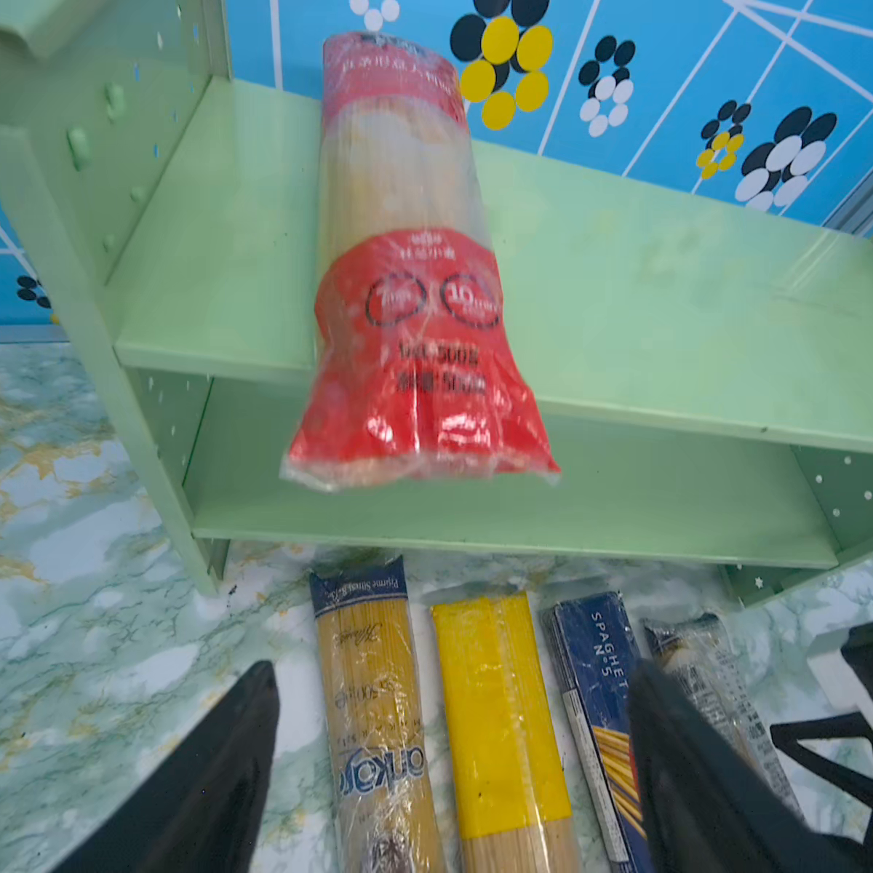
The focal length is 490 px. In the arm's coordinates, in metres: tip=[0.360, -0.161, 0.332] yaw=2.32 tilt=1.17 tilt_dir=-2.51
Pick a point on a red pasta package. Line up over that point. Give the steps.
Red pasta package: at (414, 302)
Where the gripper would land: (320, 796)
Gap right in the image: about -0.011 m (measured in the arm's xy plane; from this camera angle, the point appears right of the landing spot)
Gap up in the image: about 0.098 m
Image right, in the arm's axes = (cos(yaw), sin(yaw)) = (cos(2.32), sin(2.32)) = (-0.681, 0.732)
Image up, in the arm's axes = (-sin(yaw), cos(yaw)) = (-0.732, -0.681)
Move = gap right * image right + gap up * image up = -0.011 * (-0.681, 0.732) + 0.098 * (-0.732, -0.681) = (-0.064, -0.075) m
New position = tip + move = (0.360, -0.161) + (-0.064, -0.075) = (0.296, -0.236) m
Distance to move = sqrt((-0.064)^2 + (-0.075)^2) = 0.099 m
Lined up before the move (within 0.02 m)? 0.099 >= 0.02, so no
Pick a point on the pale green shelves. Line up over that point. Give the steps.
Pale green shelves: at (703, 317)
Where the gripper would land: (320, 796)
Gap right in the image: about 0.157 m
Gap up in the image: about 0.186 m
Image right, in the arm's axes = (cos(yaw), sin(yaw)) = (cos(2.32), sin(2.32)) = (-0.681, 0.732)
Image up, in the arm's axes = (-sin(yaw), cos(yaw)) = (-0.732, -0.681)
Move = gap right * image right + gap up * image up = 0.157 * (-0.681, 0.732) + 0.186 * (-0.732, -0.681) = (-0.243, -0.012) m
New position = tip + move = (0.360, -0.161) + (-0.243, -0.012) = (0.117, -0.173) m
Distance to move = sqrt((-0.243)^2 + (-0.012)^2) = 0.243 m
Lined up before the move (within 0.02 m)? 0.243 >= 0.02, so no
